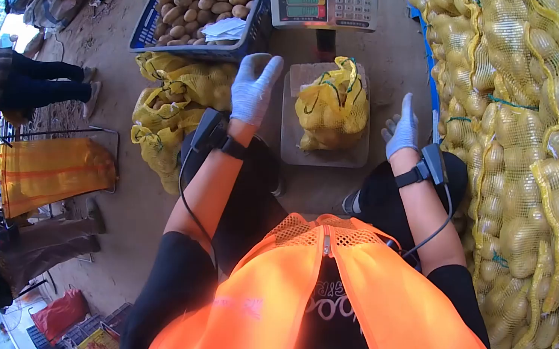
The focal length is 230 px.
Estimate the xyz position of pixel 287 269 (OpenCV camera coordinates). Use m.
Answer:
(0.008, 0.109, 0.251)

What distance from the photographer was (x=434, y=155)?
31.9cm

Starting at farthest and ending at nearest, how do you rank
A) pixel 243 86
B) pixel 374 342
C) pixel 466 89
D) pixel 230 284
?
pixel 466 89 > pixel 243 86 > pixel 230 284 > pixel 374 342

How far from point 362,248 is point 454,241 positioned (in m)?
0.206

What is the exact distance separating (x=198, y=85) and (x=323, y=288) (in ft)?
2.258

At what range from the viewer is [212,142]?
1.145 ft

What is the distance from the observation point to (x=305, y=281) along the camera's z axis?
0.754 ft

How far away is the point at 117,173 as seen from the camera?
1.059m

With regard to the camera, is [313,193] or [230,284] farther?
[313,193]

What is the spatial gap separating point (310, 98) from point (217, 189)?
0.239 m

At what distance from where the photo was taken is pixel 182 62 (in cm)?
73.4

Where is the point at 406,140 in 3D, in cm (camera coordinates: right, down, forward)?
(22.6, -6.4, 36.7)

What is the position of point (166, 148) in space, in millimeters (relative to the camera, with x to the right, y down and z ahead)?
(-396, -93, 739)

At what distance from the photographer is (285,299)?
0.205 meters

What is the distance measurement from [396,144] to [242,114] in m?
0.274

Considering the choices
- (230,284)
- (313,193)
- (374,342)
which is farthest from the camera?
(313,193)

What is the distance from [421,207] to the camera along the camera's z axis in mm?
346

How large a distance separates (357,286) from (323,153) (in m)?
0.581

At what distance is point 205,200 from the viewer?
356mm

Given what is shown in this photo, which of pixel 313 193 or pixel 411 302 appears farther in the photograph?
pixel 313 193

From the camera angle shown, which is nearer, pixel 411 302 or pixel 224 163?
pixel 411 302

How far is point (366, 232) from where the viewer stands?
31.5 cm

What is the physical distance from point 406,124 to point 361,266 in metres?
0.270
